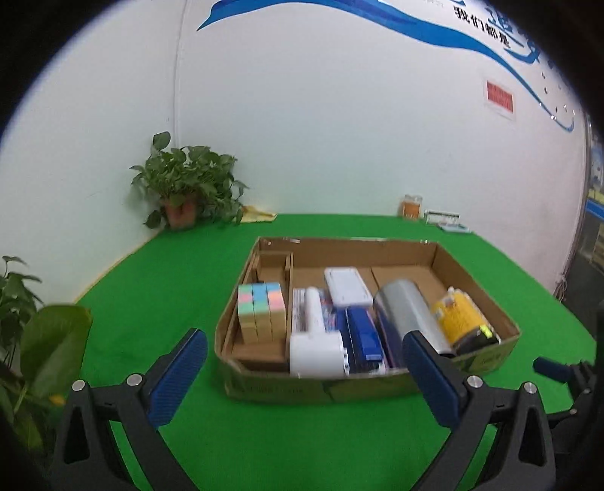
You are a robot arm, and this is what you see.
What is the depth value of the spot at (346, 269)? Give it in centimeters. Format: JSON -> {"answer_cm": 43.1}
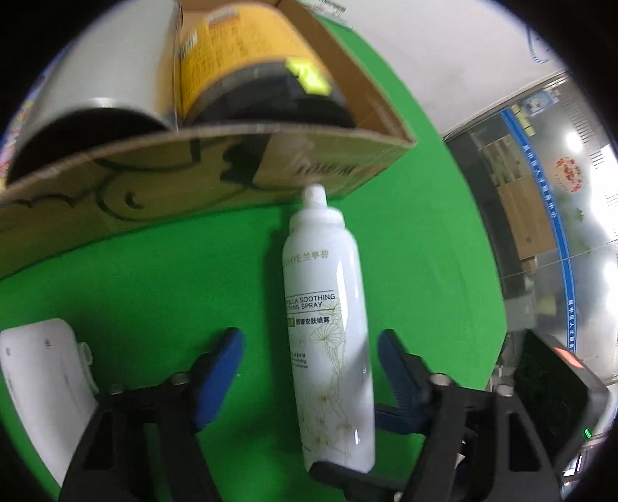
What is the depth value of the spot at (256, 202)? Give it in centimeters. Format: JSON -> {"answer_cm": 14.9}
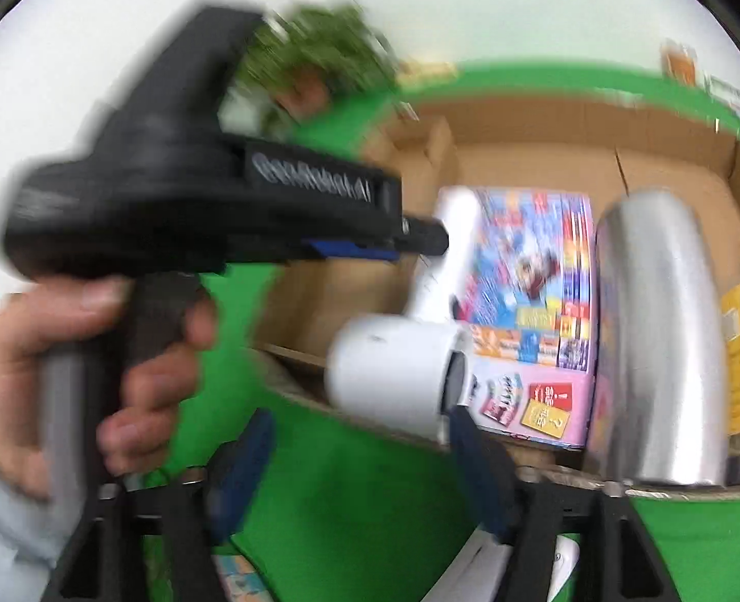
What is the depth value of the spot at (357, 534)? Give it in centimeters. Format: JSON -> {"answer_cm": 13.7}
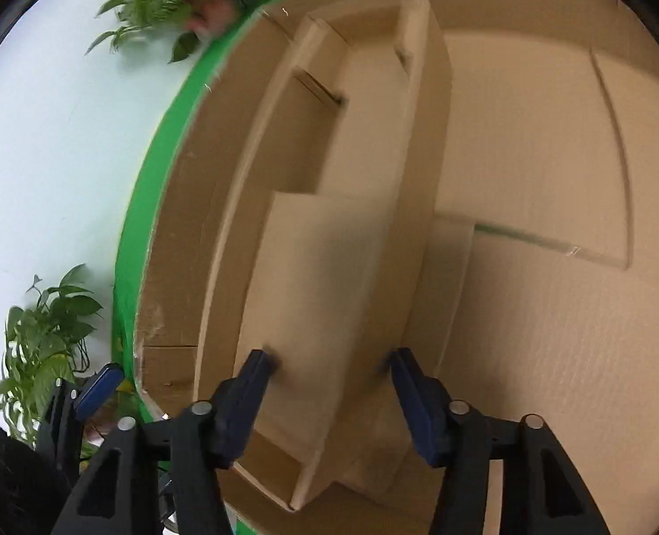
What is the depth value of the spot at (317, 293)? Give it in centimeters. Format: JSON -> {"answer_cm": 10.5}
